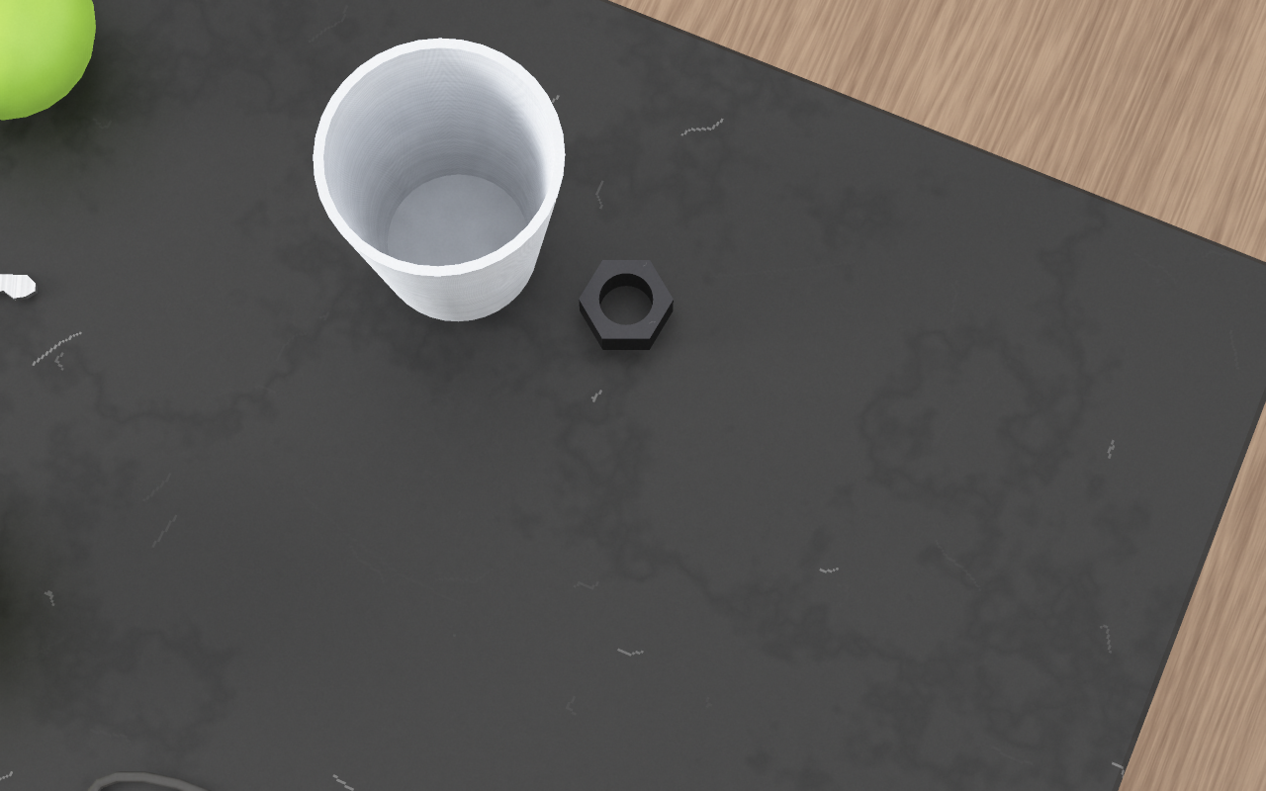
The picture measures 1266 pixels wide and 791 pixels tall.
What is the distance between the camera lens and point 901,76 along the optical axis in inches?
64.72

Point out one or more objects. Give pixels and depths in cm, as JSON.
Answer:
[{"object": "nut", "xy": [617, 278], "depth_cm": 81.4}]

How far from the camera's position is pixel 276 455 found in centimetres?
81.0

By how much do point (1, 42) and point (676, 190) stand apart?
8.47 inches

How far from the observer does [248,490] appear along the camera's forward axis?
80.7 cm

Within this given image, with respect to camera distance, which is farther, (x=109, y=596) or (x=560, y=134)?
(x=109, y=596)

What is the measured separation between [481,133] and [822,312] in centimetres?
12.2

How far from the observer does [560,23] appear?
84.6 cm

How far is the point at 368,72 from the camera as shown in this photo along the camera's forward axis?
752 mm

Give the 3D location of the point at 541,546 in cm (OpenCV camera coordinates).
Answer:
(-2.8, 4.7, 80.3)

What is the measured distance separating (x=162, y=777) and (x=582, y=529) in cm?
14.8

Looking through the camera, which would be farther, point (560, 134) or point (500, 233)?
point (500, 233)

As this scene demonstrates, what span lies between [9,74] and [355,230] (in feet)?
0.41

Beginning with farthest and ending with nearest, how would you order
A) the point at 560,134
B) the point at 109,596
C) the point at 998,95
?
the point at 998,95 > the point at 109,596 > the point at 560,134

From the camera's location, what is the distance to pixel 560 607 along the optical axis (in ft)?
2.62

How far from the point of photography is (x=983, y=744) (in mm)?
787

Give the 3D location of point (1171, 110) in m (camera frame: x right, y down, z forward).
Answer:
(0.341, -0.181, 1.638)

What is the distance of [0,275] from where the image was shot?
0.82 metres
